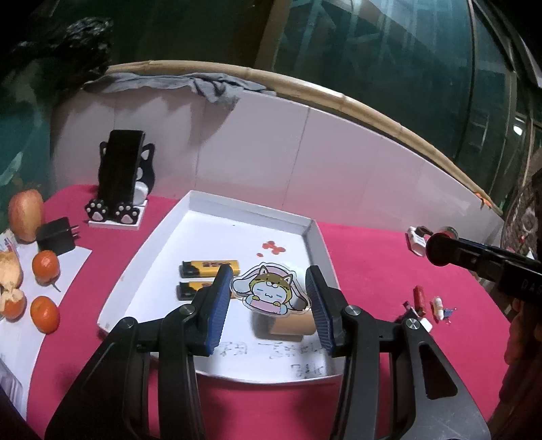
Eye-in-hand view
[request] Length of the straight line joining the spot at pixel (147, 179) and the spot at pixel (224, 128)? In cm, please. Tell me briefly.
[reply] Somewhere around 17.6 cm.
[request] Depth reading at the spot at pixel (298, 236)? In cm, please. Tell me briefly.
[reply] 40.9 cm or so.
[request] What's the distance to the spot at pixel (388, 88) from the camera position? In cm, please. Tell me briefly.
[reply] 53.6 cm from the camera.
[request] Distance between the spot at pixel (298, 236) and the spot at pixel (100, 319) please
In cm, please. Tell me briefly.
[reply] Straight line: 35.7 cm.
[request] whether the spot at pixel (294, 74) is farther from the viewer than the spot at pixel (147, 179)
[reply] yes
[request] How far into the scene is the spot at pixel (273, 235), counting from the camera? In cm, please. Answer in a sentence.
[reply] The depth is 39.1 cm.
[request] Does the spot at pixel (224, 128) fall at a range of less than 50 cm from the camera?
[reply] yes
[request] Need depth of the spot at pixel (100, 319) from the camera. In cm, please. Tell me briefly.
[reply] 12.6 cm.
